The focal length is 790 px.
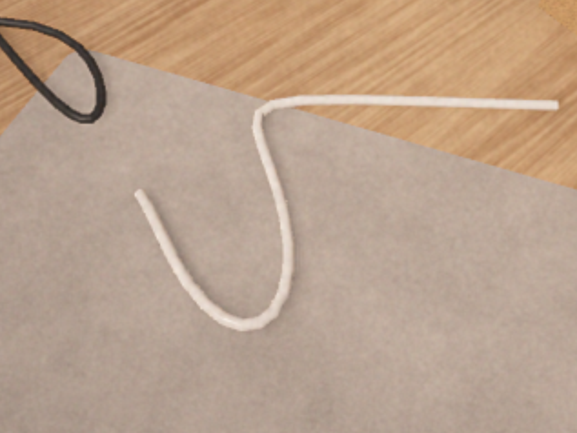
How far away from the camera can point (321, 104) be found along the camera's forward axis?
17.09 inches

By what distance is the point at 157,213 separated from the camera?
0.389 meters

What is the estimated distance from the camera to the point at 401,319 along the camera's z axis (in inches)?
14.20

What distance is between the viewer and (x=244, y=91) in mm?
443

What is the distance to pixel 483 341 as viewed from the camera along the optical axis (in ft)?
1.162

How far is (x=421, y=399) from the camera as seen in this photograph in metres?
0.339
